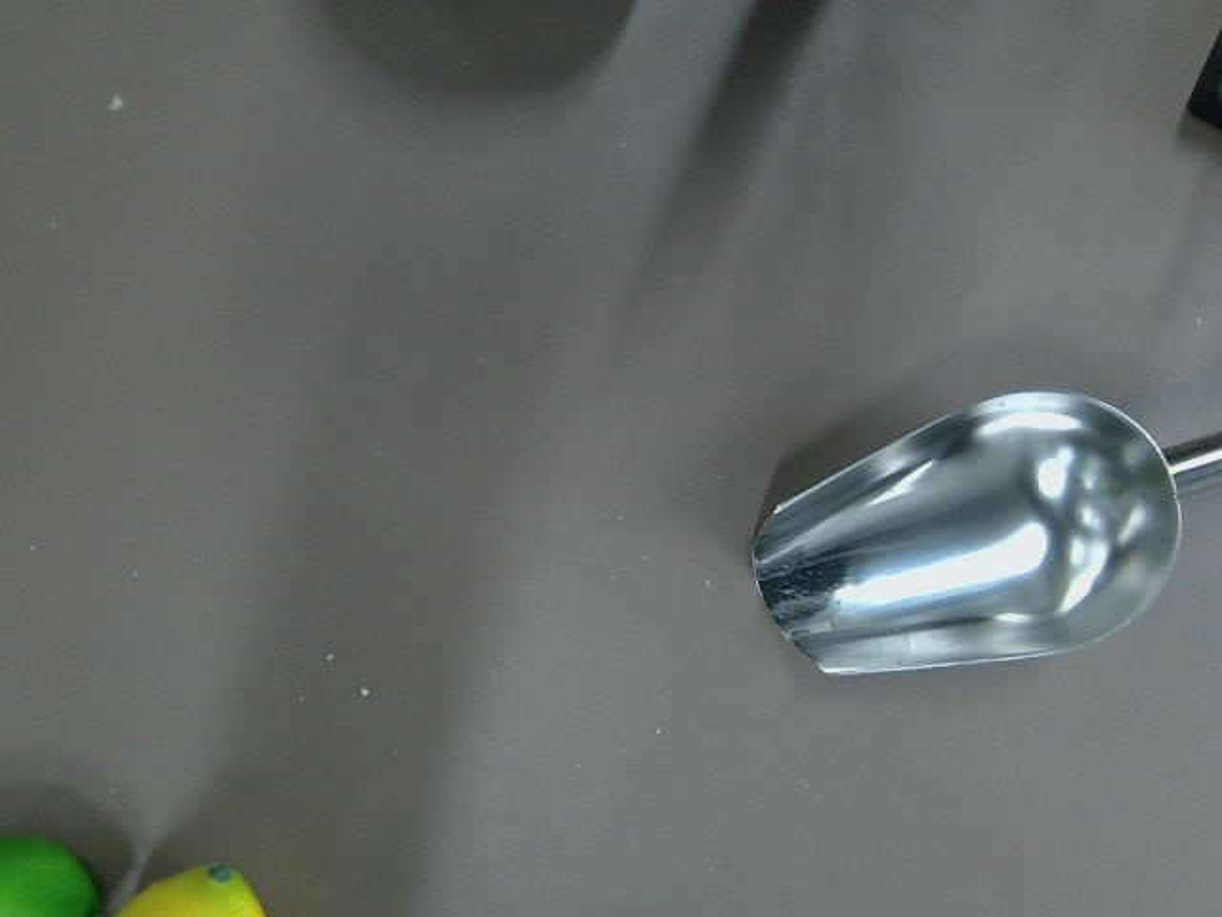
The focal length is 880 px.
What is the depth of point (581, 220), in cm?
34.7
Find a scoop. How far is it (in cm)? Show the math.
Position in the image: (976, 533)
Endpoints: (753, 554), (1180, 509)
Size in pixels = √((1180 - 753)² + (554 - 509)²) = 429 px
True size ≈ 15.3 cm
Depth = focal length × true size / size in pixels = 880 × 15.3 / 429 = 31.4 cm
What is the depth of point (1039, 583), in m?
0.34
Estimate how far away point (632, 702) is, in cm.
35.7
